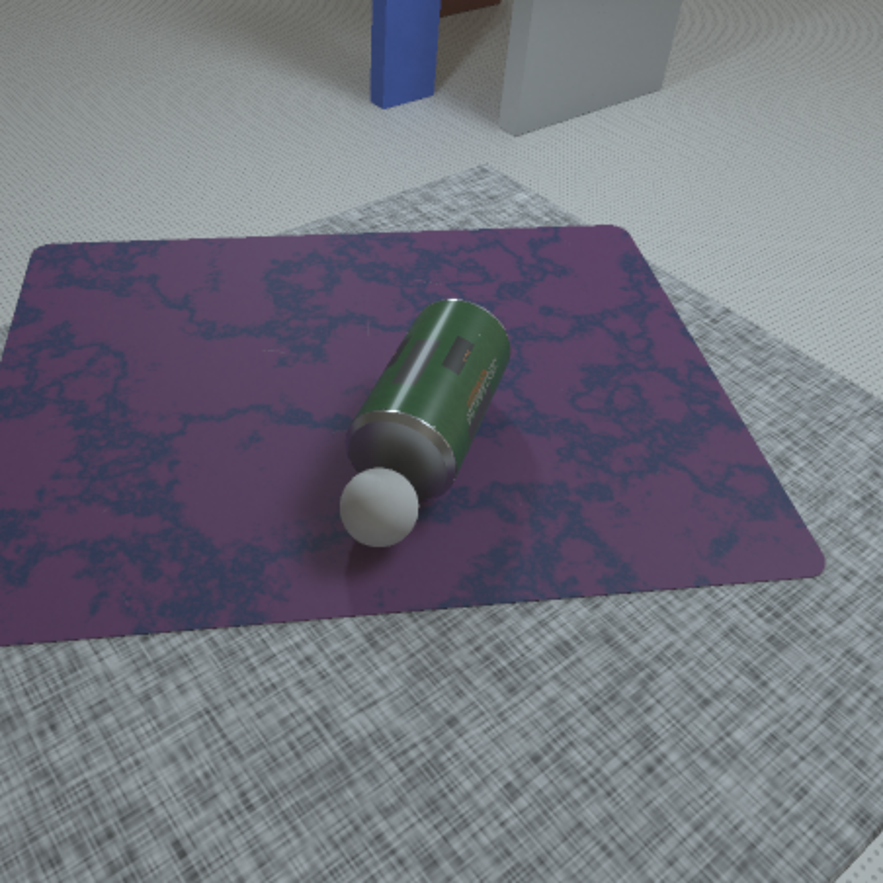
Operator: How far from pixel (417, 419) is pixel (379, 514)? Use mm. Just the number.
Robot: 55
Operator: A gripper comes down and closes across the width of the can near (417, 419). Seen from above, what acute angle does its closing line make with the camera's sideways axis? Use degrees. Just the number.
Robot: 14
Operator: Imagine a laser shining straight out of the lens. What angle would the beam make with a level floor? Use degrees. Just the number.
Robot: 43
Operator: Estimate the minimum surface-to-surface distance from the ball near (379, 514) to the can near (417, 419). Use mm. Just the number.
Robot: 4
